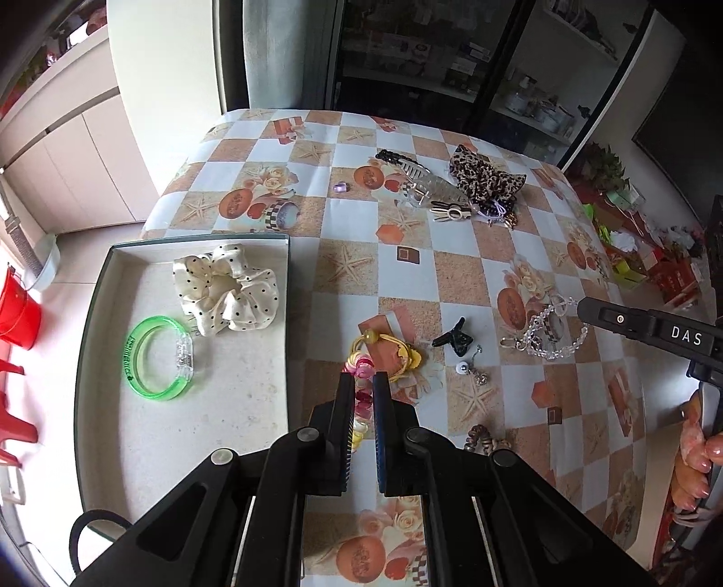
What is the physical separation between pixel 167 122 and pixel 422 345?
0.674 m

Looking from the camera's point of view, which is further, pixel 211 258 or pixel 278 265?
pixel 278 265

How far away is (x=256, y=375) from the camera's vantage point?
0.712 ft

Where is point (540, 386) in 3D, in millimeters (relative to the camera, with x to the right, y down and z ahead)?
(194, 86, 256)

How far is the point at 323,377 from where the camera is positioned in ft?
0.757

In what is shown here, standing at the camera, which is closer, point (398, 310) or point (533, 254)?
point (398, 310)

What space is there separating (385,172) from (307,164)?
111mm

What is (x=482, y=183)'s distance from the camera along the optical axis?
334mm

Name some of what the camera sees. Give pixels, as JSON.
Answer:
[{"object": "glossy green bangle", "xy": [157, 358]}, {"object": "clear faceted bead strand", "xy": [549, 332]}, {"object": "tray", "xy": [95, 289]}]

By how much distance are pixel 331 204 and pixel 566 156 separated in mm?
1087

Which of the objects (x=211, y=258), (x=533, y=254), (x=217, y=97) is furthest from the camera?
(x=217, y=97)

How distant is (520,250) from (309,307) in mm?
288

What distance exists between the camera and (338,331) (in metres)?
0.250

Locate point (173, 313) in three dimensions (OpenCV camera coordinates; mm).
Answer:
(-182, 5, 221)

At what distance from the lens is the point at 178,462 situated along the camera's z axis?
0.169 metres

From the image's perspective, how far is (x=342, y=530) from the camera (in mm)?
176

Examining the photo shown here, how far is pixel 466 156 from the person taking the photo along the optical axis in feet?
1.130

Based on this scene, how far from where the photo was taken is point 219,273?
0.214m
